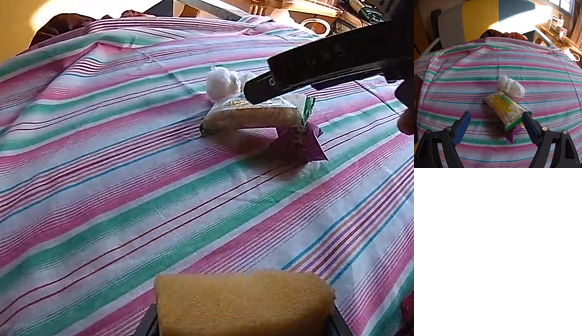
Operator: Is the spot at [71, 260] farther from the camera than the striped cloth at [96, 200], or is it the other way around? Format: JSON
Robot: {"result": "striped cloth at [96, 200]"}
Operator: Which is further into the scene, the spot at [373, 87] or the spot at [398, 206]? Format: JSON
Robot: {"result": "spot at [373, 87]"}
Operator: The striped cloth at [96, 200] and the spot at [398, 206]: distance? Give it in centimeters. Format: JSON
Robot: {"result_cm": 28.3}
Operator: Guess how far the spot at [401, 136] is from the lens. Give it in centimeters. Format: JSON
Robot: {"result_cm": 38.7}
